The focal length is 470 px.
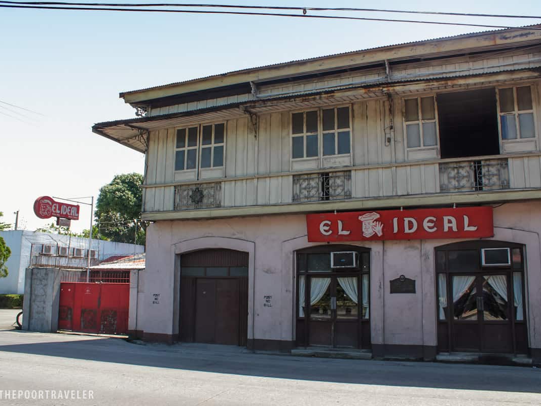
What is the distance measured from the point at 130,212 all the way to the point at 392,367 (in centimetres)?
3899

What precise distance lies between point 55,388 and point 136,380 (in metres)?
1.39

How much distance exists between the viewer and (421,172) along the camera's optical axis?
1203cm

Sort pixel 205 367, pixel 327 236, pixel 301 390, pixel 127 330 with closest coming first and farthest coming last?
pixel 301 390 → pixel 205 367 → pixel 327 236 → pixel 127 330

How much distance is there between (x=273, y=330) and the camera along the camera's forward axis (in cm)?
1320

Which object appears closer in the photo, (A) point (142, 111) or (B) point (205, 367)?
(B) point (205, 367)

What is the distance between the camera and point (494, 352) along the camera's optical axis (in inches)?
439

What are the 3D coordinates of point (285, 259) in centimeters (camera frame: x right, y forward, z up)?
(42, 1335, -161)

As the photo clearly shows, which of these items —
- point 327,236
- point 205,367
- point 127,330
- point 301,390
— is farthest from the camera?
point 127,330

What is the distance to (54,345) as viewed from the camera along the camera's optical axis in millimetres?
13894

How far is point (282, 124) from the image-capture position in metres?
14.0

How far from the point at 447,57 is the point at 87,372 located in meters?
11.9

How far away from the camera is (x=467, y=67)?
12.7 m

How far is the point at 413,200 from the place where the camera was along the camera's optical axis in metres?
11.9

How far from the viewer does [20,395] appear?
24.7 feet

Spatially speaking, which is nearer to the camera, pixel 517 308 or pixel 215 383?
pixel 215 383

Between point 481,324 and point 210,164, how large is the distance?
29.5ft

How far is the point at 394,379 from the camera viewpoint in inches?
353

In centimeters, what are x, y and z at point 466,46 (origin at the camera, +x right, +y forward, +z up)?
(529, 1240, 422)

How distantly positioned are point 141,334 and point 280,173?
719 centimetres

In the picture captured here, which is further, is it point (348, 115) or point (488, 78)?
point (348, 115)

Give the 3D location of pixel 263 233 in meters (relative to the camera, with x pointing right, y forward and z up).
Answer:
(-0.21, 13.78, -0.89)

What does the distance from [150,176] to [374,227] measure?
777cm
